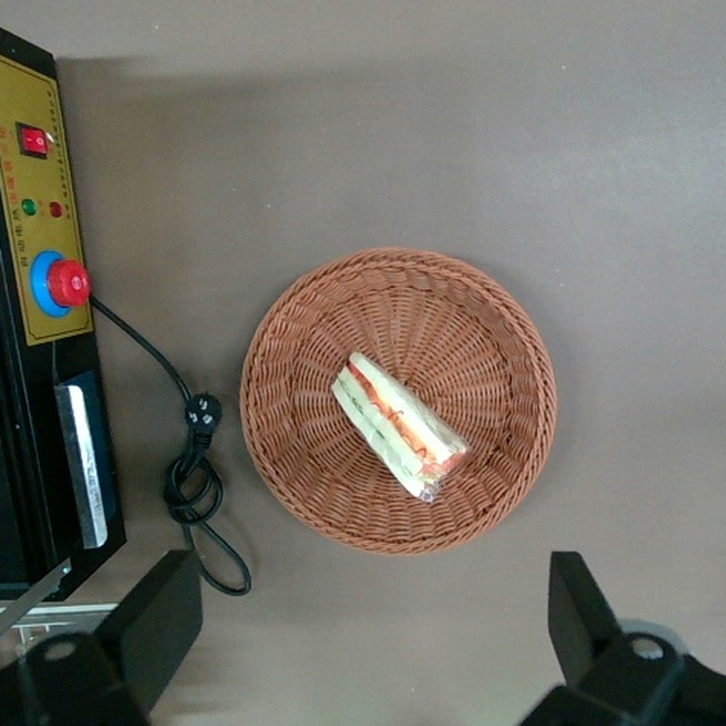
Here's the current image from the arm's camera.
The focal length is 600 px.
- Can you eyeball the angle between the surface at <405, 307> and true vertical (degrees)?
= 87
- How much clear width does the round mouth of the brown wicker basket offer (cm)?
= 27.3
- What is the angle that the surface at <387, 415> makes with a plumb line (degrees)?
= 50
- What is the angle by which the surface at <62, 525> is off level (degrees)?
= 87
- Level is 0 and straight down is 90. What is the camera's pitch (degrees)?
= 77
